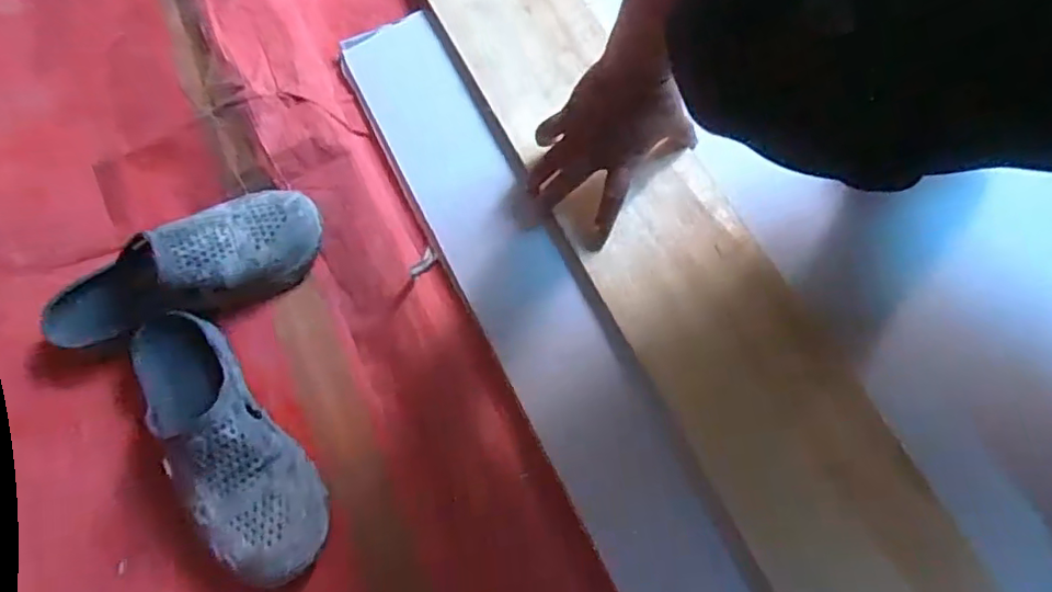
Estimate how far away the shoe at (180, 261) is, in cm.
58.5
